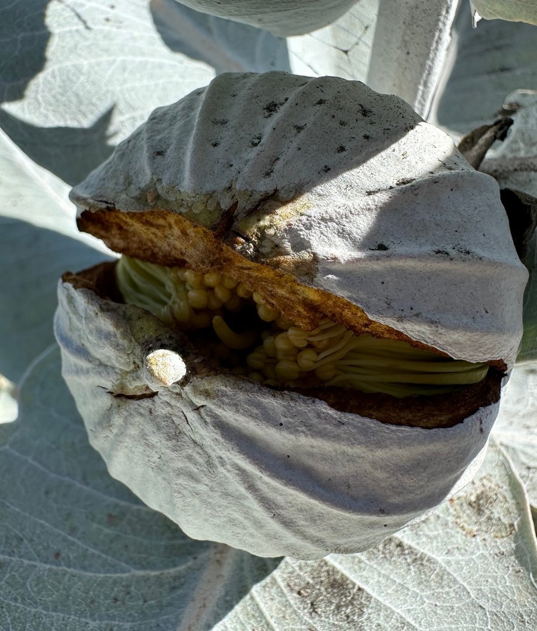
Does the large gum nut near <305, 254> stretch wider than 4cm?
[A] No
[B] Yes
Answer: B
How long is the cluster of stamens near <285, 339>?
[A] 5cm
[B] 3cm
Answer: A
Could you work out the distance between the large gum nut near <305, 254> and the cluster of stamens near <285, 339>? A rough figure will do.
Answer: 2cm
